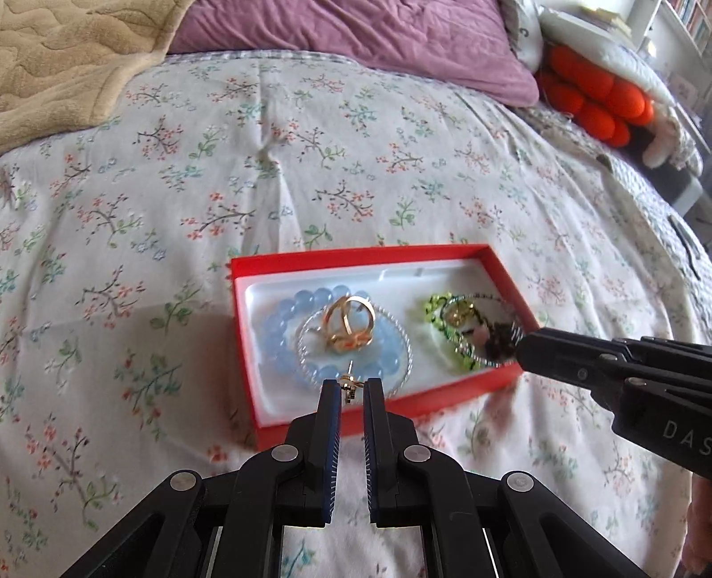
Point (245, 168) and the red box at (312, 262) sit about 6.5 in from each other.
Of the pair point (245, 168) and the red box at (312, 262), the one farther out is point (245, 168).
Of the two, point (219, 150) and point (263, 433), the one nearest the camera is point (263, 433).
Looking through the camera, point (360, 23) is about 17.4 in away.
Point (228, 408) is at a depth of 6.6 in.
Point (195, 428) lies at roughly 6.1 in from the camera.
